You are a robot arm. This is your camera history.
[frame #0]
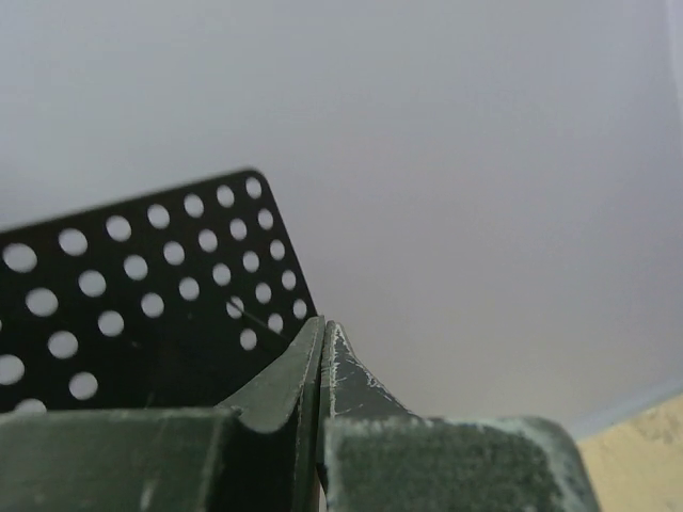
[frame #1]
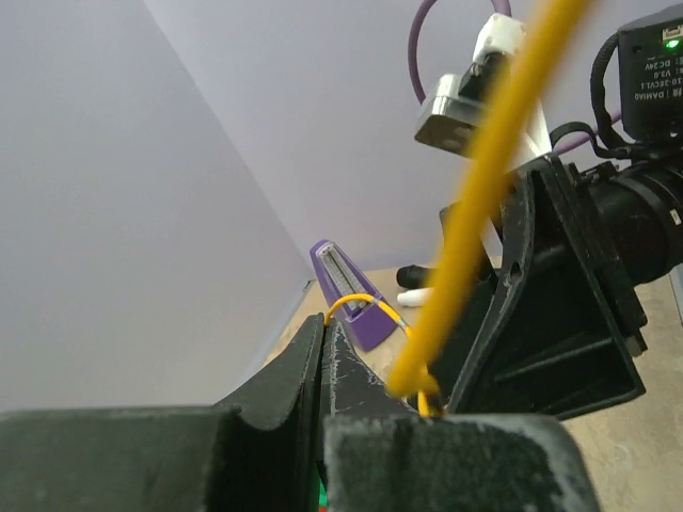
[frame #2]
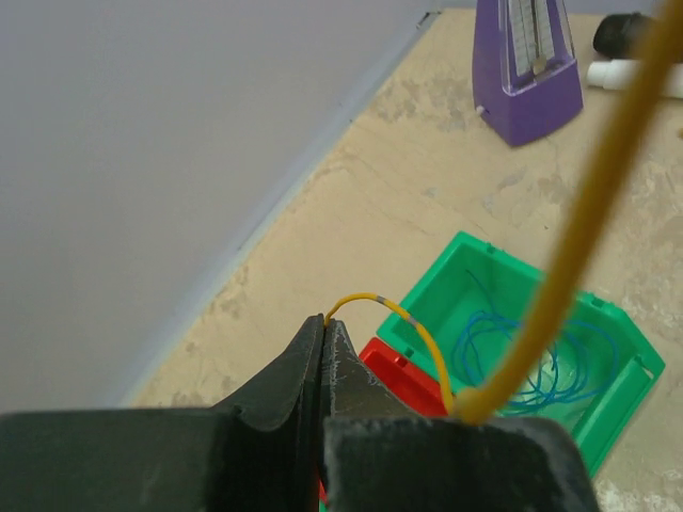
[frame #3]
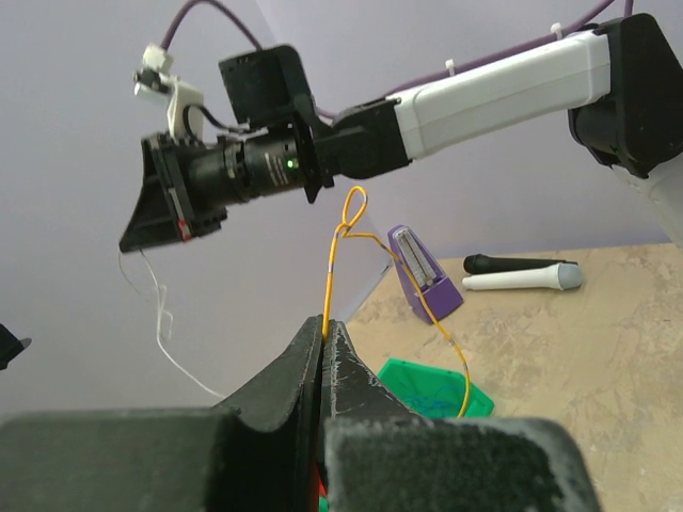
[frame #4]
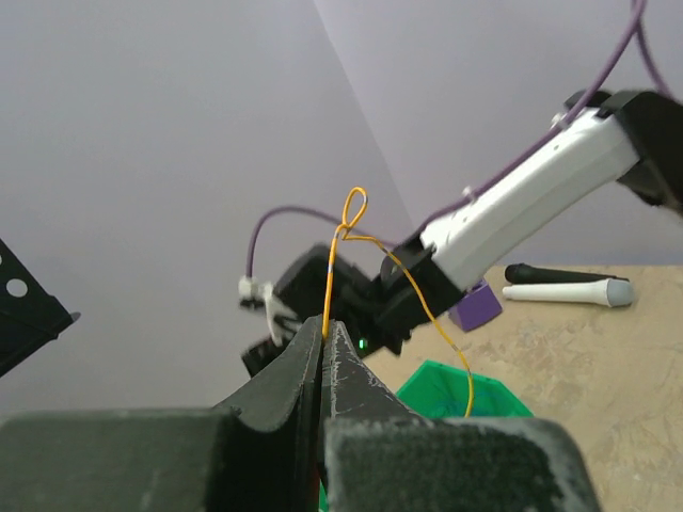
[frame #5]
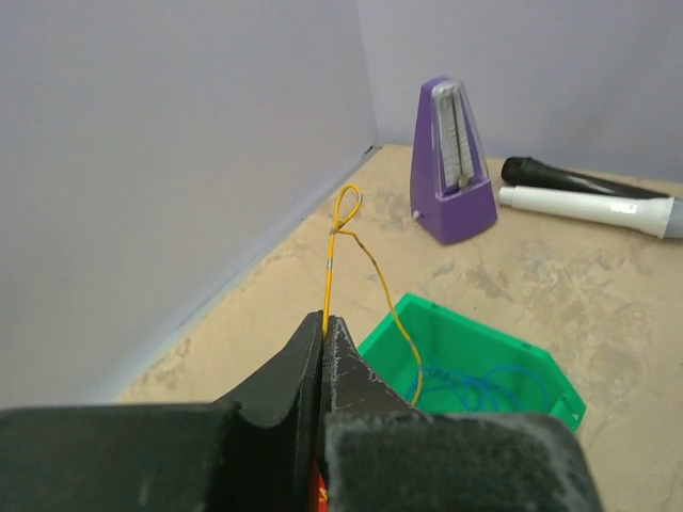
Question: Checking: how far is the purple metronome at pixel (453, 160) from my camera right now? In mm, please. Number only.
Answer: 533

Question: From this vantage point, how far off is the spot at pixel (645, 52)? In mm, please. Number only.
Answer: 531

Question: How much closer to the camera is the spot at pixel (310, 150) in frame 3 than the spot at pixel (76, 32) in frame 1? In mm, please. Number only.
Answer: 301

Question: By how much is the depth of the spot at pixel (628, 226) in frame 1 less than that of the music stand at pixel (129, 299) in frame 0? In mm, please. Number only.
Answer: 236

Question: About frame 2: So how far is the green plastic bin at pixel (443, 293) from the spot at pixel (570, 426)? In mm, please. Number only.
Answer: 148

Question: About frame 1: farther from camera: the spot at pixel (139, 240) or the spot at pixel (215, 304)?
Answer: spot at pixel (215, 304)

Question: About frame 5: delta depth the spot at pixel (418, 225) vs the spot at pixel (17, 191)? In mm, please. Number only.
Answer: 218

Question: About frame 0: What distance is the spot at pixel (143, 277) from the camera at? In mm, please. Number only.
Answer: 435

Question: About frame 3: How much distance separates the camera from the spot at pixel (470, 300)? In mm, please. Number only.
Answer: 876

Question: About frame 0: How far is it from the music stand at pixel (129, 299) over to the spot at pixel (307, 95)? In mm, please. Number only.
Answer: 350

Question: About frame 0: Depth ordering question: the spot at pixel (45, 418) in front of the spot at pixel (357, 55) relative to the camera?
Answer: Yes.

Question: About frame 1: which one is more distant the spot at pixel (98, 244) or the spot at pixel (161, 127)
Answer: spot at pixel (161, 127)

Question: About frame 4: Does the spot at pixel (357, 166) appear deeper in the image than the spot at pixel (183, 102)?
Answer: Yes.

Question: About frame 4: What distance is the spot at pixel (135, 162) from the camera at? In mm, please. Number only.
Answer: 720

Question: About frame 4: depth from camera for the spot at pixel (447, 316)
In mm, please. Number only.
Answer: 916

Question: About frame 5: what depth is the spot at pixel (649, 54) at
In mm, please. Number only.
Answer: 531

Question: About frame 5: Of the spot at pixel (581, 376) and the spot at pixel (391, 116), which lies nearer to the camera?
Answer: spot at pixel (581, 376)

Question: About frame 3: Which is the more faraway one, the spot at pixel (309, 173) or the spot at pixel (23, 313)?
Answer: spot at pixel (23, 313)

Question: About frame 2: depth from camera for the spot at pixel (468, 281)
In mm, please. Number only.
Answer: 413

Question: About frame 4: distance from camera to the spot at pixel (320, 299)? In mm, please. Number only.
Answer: 386

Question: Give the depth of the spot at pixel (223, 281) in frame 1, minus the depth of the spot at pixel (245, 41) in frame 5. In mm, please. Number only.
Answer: 288

